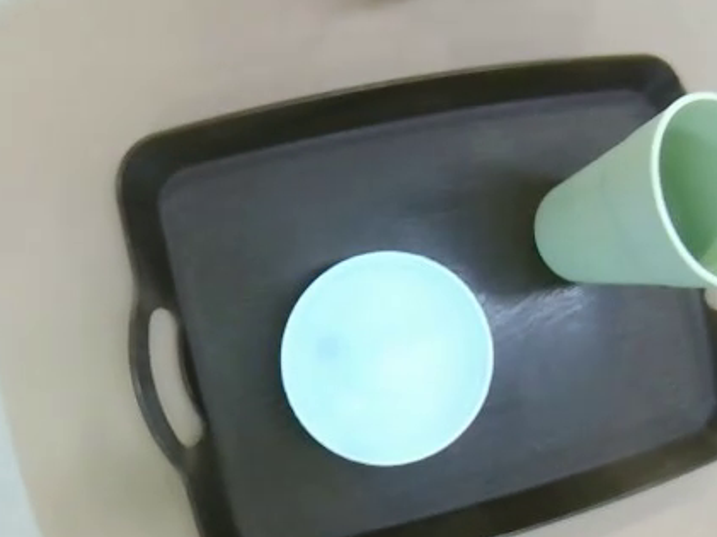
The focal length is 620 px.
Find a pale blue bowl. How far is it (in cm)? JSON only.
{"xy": [387, 355], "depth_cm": 35.5}
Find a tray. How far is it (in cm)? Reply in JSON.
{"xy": [617, 387], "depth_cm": 40.9}
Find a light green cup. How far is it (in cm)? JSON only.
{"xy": [617, 222], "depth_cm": 26.6}
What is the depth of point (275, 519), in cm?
38.4
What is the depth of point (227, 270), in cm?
37.2
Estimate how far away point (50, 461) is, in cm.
36.5
